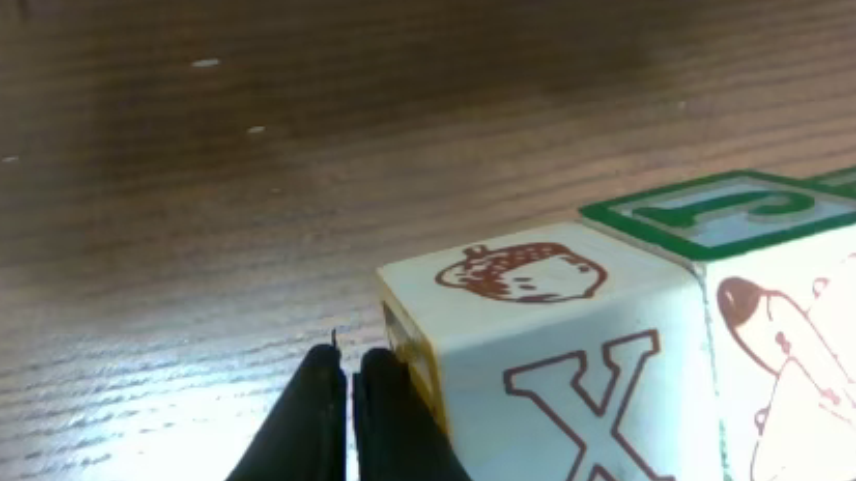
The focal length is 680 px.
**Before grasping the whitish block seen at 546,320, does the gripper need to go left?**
no

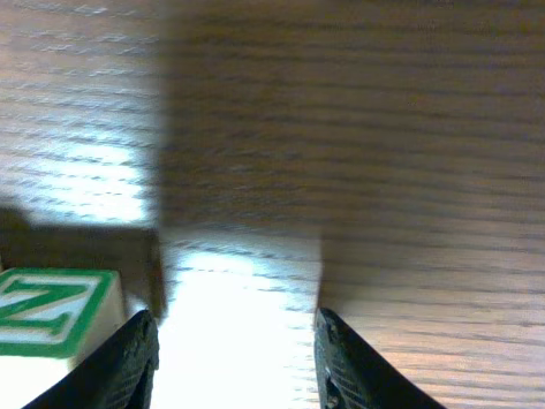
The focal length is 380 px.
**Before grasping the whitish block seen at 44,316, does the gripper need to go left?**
yes

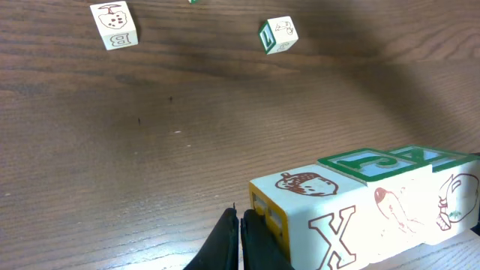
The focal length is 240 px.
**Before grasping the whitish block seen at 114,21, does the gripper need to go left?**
yes

